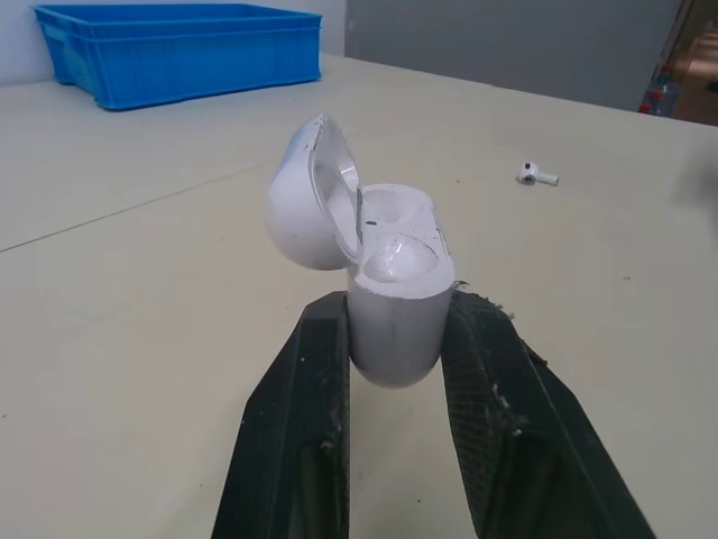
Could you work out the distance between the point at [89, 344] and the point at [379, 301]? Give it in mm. 160 millimeters
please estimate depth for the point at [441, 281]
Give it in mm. 79 millimeters
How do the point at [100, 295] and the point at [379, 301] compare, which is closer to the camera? The point at [379, 301]
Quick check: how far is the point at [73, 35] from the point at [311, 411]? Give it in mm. 540 millimeters
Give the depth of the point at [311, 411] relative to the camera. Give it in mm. 62 millimeters
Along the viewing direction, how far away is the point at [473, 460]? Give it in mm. 71 millimeters
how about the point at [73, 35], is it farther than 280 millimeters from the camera Yep
